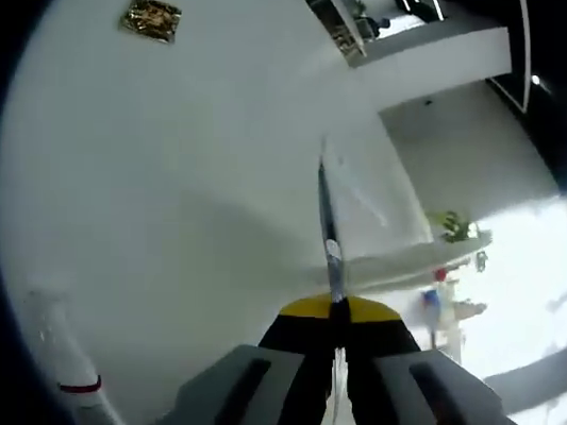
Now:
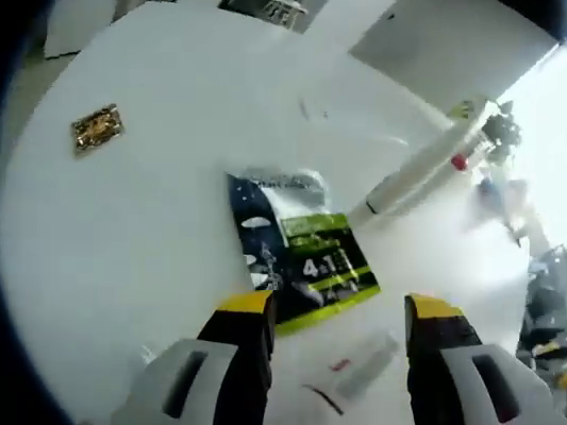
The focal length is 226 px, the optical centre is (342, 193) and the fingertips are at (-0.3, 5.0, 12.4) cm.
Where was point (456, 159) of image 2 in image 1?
[439, 271]
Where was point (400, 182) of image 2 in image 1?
[386, 269]
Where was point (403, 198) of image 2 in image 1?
[379, 282]
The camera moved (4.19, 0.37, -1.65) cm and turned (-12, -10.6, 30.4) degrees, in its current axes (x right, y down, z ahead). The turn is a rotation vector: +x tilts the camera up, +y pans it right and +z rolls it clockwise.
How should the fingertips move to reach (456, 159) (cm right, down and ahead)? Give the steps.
In image 1: (439, 271)
Lens distortion: too large to triangulate
Depth ≈ 20.7 cm
Right of the camera ≈ 11.7 cm
Down from the camera ≈ -3.5 cm
From the fingertips = (right, down, depth) - fingertips = (11.7, -3.5, 20.7) - (-0.3, 5.0, 12.4) = (12.0, -8.5, 8.3) cm
Between the fingers? no
